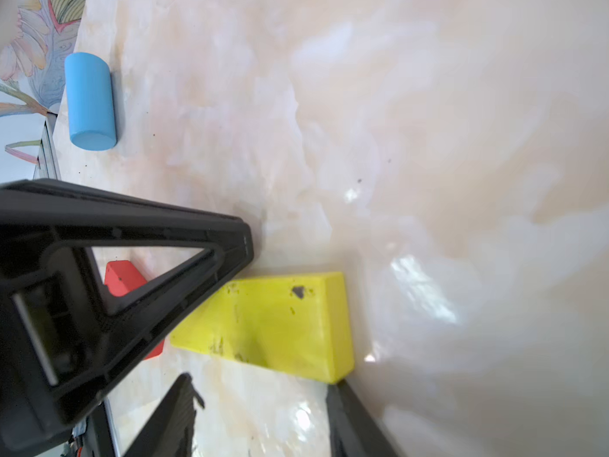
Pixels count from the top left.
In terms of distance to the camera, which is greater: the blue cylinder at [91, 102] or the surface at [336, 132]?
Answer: the blue cylinder at [91, 102]
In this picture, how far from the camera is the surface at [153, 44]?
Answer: 16.9 cm
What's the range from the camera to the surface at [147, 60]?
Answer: 17.2 cm
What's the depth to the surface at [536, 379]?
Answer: 7.1 cm
